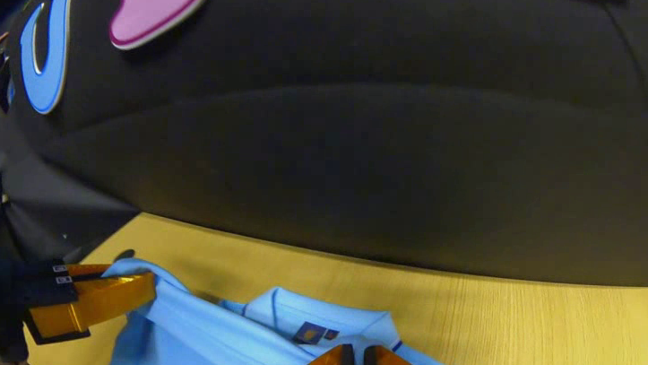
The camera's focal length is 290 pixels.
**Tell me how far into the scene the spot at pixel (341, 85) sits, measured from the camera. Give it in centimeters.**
16.2 cm from the camera.

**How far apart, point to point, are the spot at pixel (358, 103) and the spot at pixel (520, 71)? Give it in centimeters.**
Straight line: 9.7 cm.

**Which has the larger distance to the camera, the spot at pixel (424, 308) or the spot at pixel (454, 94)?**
I think the spot at pixel (424, 308).

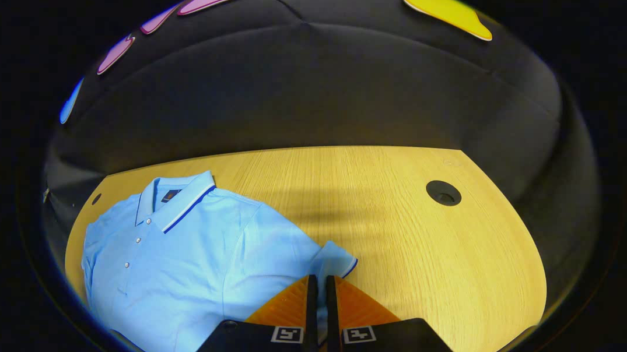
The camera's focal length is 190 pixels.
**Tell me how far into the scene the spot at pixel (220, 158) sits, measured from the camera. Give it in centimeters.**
32.4 cm from the camera.

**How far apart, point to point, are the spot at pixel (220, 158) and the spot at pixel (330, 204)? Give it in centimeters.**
Straight line: 23.9 cm.

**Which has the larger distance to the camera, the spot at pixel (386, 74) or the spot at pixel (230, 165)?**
I think the spot at pixel (230, 165).

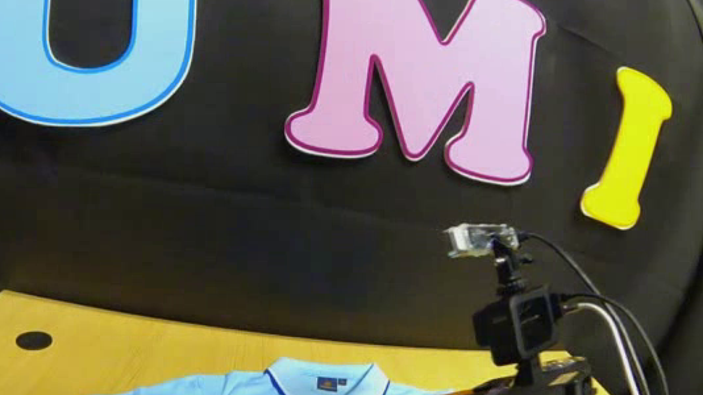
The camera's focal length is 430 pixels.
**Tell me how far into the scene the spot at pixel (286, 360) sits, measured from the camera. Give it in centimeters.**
51.0 cm from the camera.

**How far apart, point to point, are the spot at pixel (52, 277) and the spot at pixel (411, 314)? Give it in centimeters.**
Straight line: 53.8 cm.

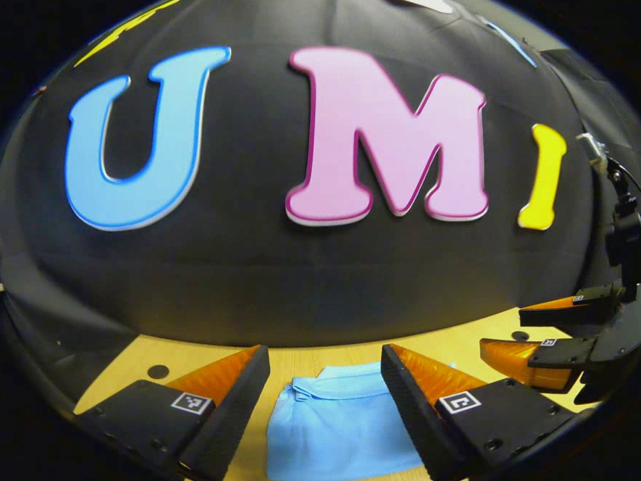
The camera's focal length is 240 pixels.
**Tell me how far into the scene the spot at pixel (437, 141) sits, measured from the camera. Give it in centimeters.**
27.2 cm from the camera.

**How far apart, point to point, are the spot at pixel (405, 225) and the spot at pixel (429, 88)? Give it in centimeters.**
Straight line: 24.9 cm.

